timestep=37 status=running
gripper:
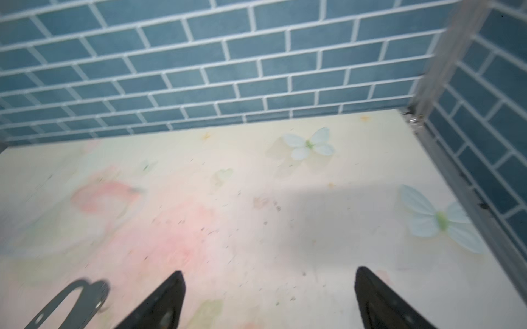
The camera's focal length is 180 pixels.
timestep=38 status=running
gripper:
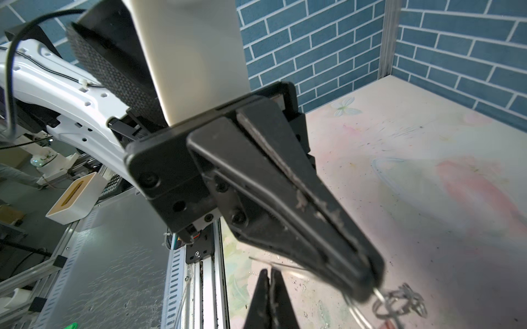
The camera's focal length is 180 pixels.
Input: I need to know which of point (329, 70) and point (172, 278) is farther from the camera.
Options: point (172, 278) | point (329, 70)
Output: point (329, 70)
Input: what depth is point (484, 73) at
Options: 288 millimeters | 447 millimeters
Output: 447 millimeters
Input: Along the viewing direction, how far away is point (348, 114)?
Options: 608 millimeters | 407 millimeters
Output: 608 millimeters
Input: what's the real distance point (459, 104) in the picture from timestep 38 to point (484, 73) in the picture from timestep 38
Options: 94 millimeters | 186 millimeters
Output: 94 millimeters
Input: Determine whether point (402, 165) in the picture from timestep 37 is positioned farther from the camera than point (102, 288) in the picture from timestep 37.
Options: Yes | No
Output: Yes
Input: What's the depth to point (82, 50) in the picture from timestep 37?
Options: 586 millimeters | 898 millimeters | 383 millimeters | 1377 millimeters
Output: 383 millimeters
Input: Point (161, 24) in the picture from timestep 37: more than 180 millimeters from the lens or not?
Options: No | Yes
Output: Yes
